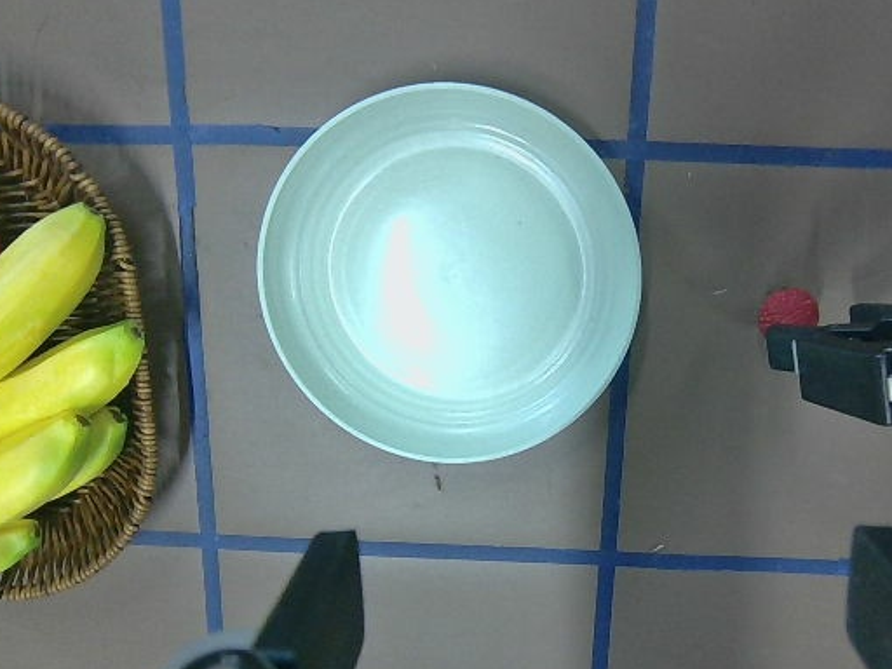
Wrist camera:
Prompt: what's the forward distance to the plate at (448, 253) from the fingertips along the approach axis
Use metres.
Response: 0.290 metres

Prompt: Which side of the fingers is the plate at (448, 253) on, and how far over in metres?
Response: left 0.070 metres

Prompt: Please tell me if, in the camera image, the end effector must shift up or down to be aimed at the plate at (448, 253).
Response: up

